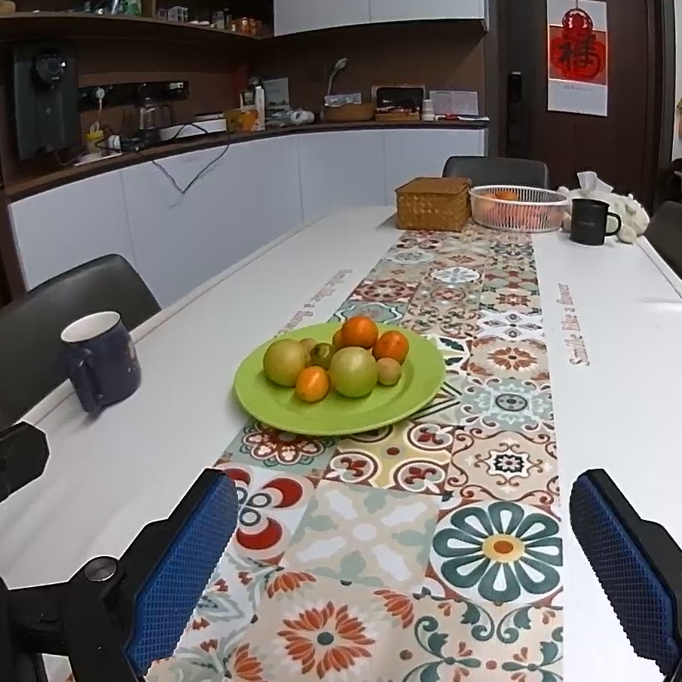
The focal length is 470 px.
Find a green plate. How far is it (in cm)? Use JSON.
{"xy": [273, 405], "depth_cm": 43.7}
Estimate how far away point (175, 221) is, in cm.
133.0
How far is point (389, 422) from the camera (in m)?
0.399
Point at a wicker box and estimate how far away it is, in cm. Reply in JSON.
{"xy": [428, 201], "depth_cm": 104.6}
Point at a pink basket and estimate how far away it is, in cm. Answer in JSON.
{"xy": [503, 208], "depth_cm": 103.8}
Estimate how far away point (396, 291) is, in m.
0.732
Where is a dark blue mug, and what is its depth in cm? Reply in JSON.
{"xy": [102, 357], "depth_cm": 42.6}
